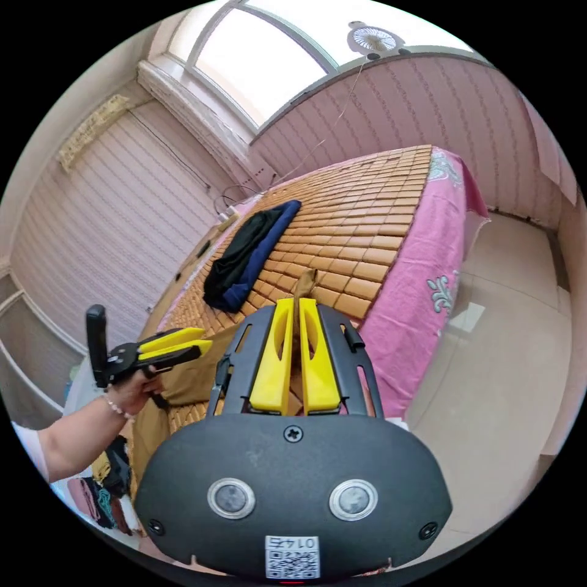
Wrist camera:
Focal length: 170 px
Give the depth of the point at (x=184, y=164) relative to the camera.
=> Looks like 1387 mm.
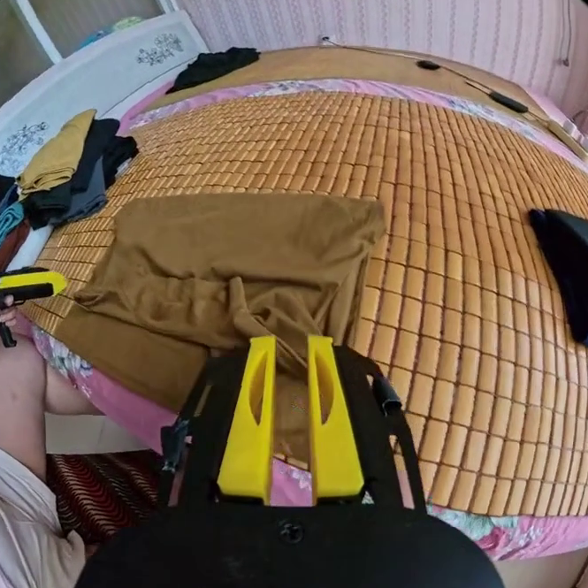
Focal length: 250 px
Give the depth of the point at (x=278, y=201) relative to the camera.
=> Looks like 379 mm.
